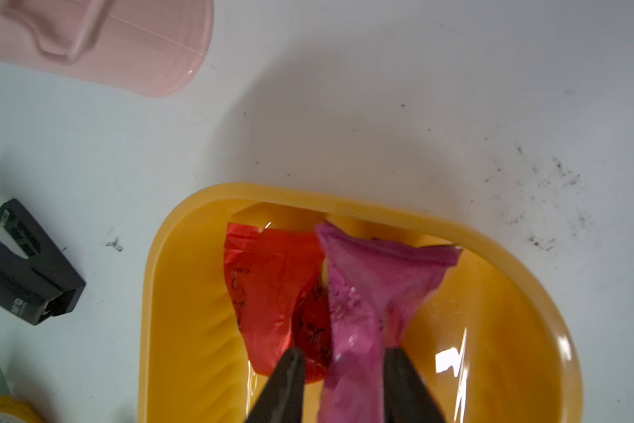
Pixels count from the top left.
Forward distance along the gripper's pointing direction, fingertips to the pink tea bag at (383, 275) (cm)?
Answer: Roughly 2.1 cm ahead of the tips.
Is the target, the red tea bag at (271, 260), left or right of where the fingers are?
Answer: Left, I think.
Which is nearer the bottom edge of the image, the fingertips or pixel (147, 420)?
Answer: Pixel (147, 420) is nearer the bottom of the image than the fingertips.
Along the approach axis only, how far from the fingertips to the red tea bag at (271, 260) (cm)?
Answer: Roughly 4.3 cm ahead of the tips.
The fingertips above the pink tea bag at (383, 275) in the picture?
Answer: No.
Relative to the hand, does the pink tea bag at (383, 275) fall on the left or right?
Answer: right
